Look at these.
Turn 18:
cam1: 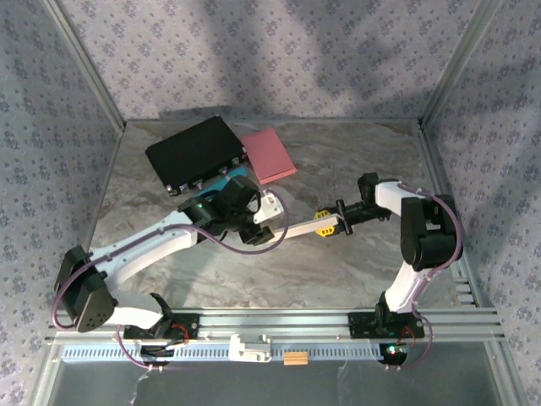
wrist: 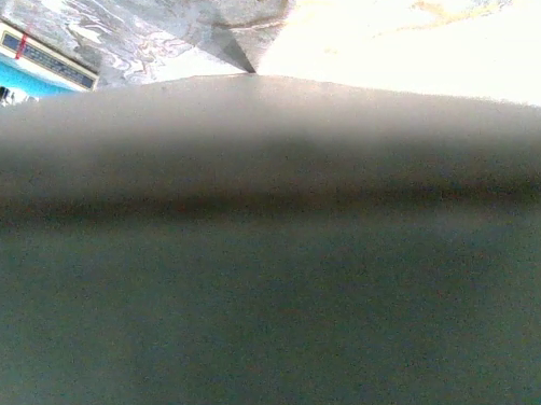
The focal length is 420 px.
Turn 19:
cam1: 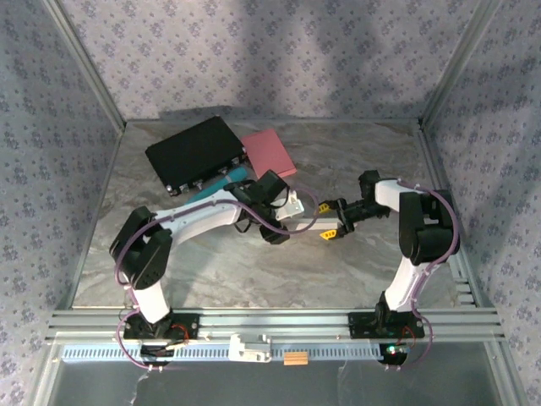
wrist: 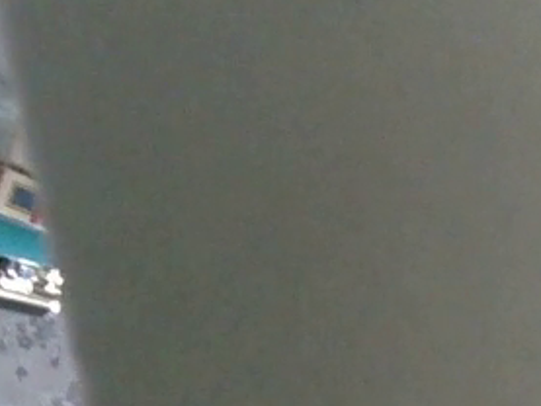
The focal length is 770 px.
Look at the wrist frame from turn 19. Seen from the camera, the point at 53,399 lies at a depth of 31.5 inches.
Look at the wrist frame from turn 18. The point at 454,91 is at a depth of 5.5 inches.
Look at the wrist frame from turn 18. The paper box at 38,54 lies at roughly 11.3 inches from the camera.
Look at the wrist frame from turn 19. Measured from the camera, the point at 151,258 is 2.2 inches away.
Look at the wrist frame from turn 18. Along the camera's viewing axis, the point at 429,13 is 4.0 inches out.
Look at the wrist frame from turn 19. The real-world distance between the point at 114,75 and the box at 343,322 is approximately 0.9 inches.
